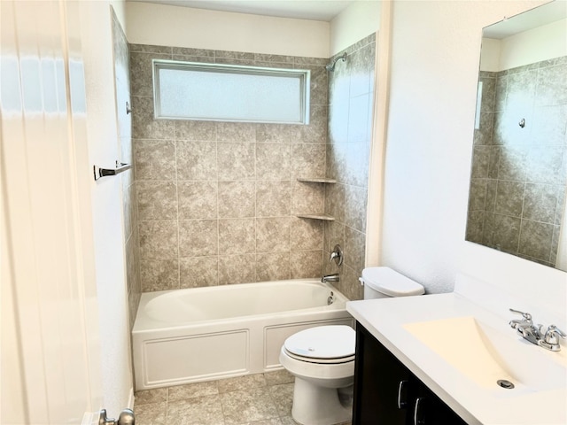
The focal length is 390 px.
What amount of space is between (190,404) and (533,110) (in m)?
2.45

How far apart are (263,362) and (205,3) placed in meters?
2.68

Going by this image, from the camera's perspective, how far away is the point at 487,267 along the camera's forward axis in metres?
1.74

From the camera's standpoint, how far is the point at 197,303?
10.7 feet

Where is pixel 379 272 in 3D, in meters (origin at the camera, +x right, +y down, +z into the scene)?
(0.59, 0.36, 2.37)

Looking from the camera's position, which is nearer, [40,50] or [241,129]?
[40,50]

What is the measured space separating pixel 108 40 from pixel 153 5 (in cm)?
116

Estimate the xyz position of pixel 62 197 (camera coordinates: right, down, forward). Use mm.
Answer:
(-346, -24, 608)

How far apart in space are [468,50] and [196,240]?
2.38 m

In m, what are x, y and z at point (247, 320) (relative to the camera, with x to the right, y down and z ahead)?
(-0.25, 0.76, 2.73)

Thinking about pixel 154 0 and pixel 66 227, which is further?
pixel 154 0

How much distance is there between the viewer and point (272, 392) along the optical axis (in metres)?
2.59

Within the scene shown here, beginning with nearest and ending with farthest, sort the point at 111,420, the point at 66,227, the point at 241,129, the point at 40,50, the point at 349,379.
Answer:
the point at 40,50, the point at 66,227, the point at 111,420, the point at 349,379, the point at 241,129

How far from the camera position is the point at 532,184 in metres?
1.52

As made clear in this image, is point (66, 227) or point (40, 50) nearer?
point (40, 50)

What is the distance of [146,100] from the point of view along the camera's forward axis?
9.77 ft

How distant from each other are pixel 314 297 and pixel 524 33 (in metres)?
2.50

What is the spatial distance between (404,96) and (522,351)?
5.10 feet

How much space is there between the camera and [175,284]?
10.8 feet

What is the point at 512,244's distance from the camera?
5.30 ft

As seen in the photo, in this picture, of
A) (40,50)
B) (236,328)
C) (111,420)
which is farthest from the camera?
(236,328)

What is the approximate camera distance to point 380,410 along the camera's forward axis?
1.57 m

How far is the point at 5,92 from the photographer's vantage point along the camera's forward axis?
407mm
